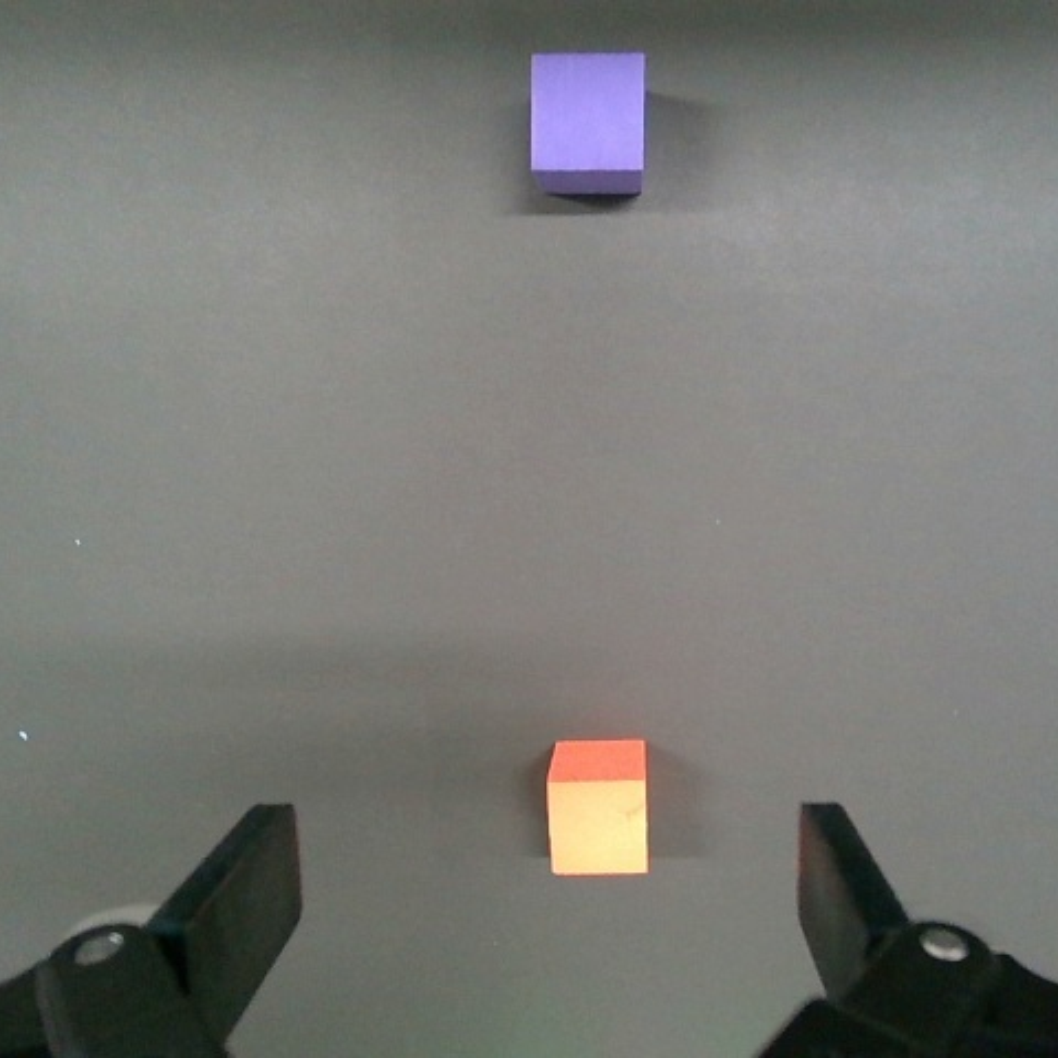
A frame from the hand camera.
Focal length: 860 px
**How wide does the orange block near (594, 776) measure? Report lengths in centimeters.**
6.1 centimeters

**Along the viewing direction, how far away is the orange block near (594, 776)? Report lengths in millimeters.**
532 millimeters

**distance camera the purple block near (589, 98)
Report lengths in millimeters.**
453 millimeters

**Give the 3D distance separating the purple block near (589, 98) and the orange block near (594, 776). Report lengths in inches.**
15.5 inches

